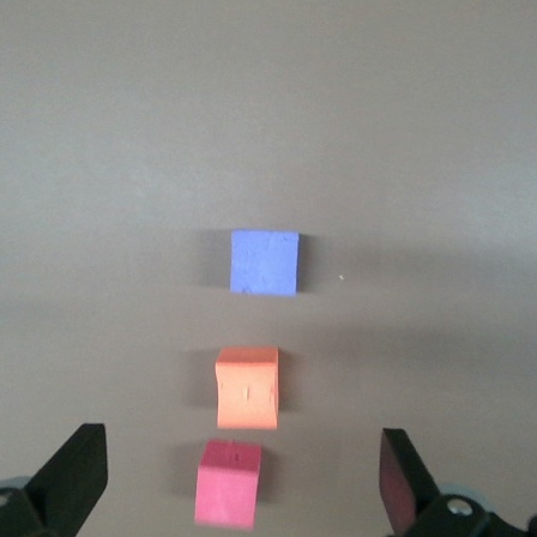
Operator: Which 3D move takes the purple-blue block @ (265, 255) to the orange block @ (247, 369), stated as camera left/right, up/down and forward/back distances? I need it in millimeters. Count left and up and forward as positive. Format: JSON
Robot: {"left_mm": 18, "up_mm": -110, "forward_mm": 20}
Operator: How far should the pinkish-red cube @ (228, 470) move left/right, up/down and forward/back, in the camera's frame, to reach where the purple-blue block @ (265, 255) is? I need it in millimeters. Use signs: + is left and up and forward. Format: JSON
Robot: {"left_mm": -38, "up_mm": 212, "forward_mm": -30}
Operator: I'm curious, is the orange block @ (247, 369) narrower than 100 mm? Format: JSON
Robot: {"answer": true}
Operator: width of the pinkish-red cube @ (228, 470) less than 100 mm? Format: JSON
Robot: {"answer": true}
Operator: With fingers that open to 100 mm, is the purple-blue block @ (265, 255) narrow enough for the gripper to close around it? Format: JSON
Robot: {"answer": true}
